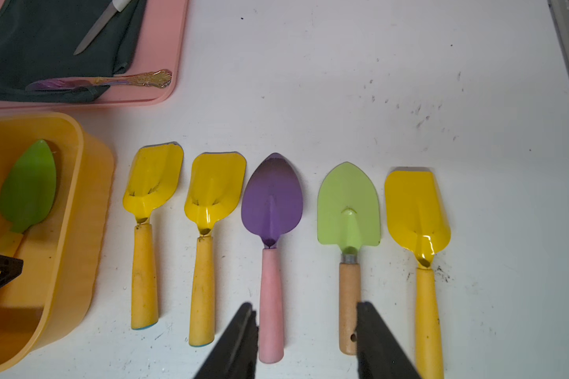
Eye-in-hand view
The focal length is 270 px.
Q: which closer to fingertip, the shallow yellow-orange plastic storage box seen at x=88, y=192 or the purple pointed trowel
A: The purple pointed trowel sits closer.
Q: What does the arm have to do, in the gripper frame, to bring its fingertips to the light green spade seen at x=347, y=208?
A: The hand-frame displacement from the fingertips to the light green spade seen at x=347, y=208 is 0.050 m right, 0.093 m down and 0.194 m forward.
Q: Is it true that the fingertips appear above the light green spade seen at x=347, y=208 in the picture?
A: No.
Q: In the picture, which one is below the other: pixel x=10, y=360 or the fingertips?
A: In the picture, pixel x=10, y=360 is below the fingertips.
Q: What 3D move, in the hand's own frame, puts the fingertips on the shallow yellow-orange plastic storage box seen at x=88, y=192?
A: The gripper should go 0.243 m left, 0.070 m down and 0.187 m forward.
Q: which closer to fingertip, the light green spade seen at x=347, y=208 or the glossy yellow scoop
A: The light green spade sits closer.
